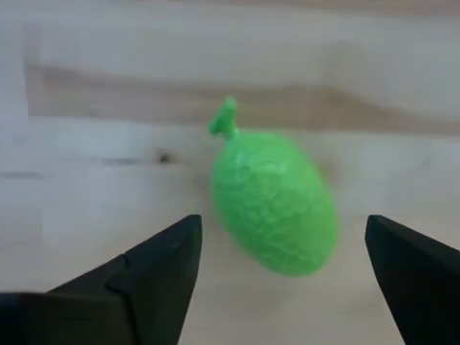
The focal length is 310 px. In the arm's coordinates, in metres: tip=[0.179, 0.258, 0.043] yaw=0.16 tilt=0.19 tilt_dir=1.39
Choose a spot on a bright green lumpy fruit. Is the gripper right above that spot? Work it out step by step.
Bright green lumpy fruit: at (274, 201)
Spot straight below the gripper: (283, 214)
Gap right in the picture ≈ -0.004 m
Gap up in the picture ≈ 0.006 m
Picture right, in the arm's axes = (cos(yaw), sin(yaw)) = (cos(0.16), sin(0.16)) = (0.987, 0.159)
Picture up, in the arm's axes = (-sin(yaw), cos(yaw)) = (-0.159, 0.987)
Move = gap right × picture right + gap up × picture up = -0.004 × (0.987, 0.159) + 0.006 × (-0.159, 0.987) = (-0.005, 0.005) m
Target = tip + move = (0.179, 0.258) + (-0.005, 0.005) = (0.174, 0.263) m
Length of the move = √((-0.005)² + 0.005²) = 0.007 m
Lined up (within 0.02 m)? 0.007 < 0.02, so yes
